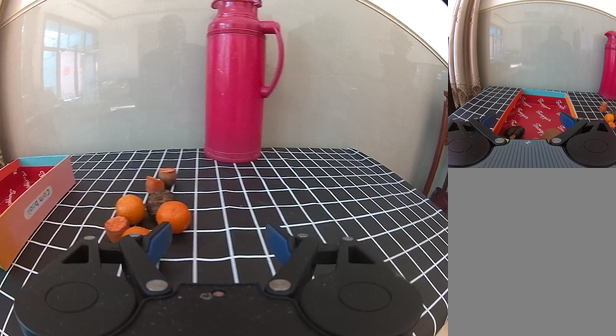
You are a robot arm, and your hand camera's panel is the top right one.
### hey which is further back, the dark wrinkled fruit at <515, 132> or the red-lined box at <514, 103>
The red-lined box.

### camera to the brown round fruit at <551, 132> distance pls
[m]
0.170 m.

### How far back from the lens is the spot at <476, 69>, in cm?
52.3 cm.

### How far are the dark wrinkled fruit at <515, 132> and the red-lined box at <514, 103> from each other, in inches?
4.2 in.

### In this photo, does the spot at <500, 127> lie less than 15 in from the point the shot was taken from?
Yes.

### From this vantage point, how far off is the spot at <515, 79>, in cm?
57.6 cm.

